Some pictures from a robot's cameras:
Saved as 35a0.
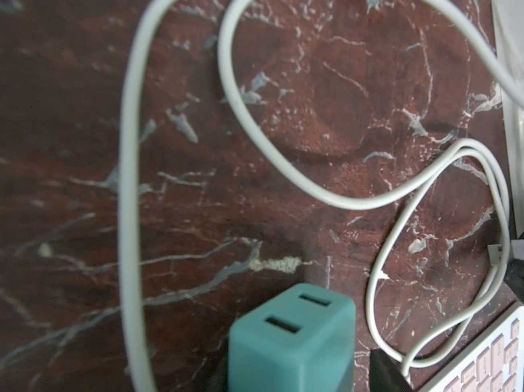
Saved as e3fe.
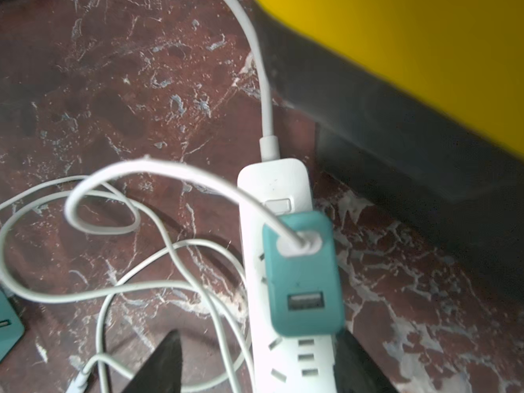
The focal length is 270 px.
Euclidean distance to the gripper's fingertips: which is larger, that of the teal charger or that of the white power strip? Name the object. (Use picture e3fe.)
The white power strip.
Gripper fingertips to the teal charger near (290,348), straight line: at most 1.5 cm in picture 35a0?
No.
